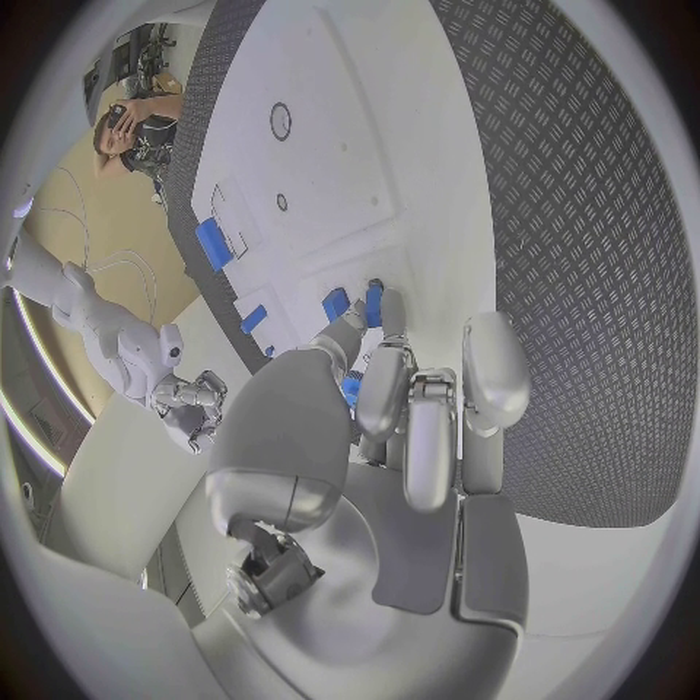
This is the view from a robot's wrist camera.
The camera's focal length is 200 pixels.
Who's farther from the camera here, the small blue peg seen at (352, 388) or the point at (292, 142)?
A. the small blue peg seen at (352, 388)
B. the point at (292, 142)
A
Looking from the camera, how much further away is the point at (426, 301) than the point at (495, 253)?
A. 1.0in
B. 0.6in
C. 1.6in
C
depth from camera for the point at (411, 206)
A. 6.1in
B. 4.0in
B
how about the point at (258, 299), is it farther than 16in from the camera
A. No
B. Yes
A
